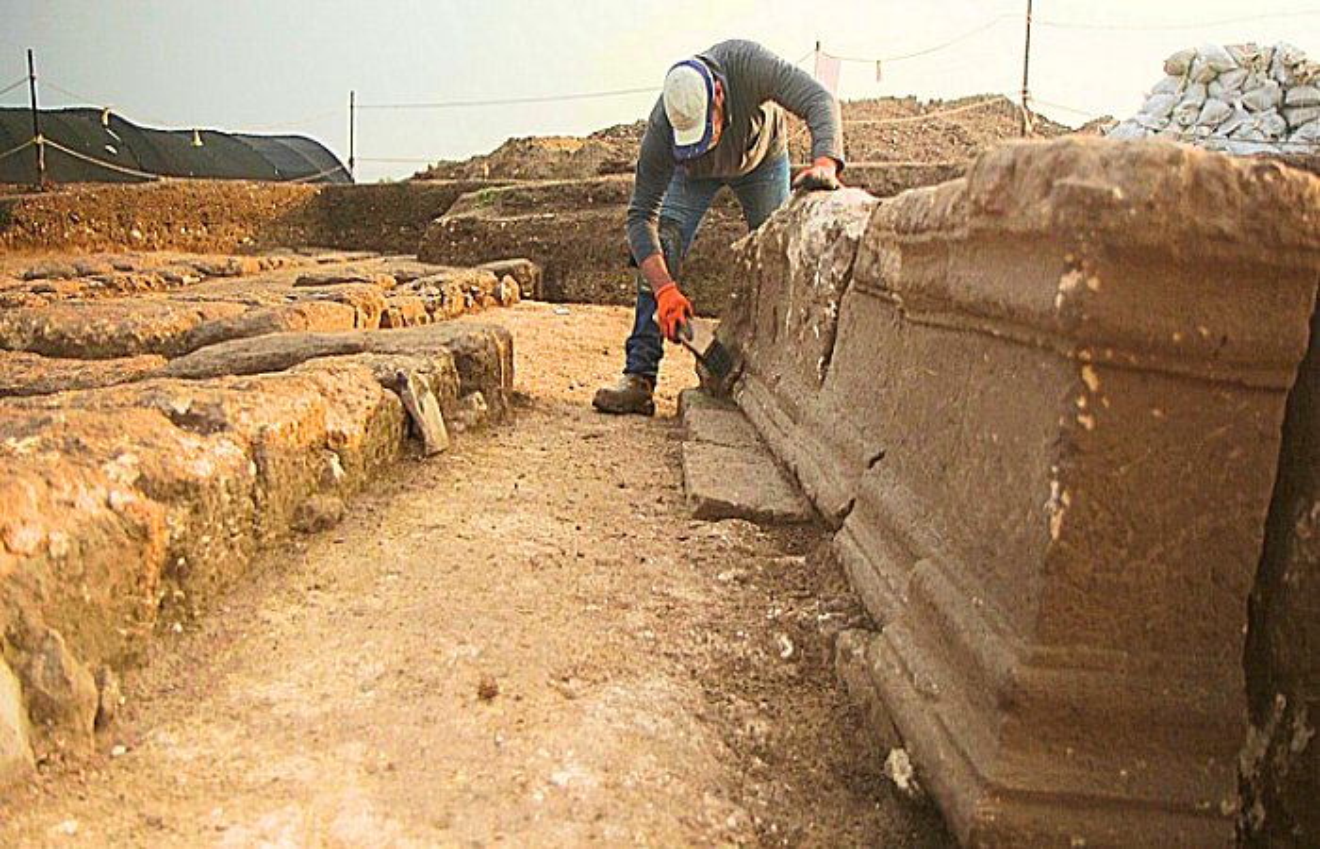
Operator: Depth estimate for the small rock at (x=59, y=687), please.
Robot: About 200.2 centimeters from the camera.
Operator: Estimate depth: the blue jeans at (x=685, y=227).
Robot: About 409.2 centimeters.
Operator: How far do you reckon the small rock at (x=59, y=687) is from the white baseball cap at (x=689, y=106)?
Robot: Around 235.8 centimeters.
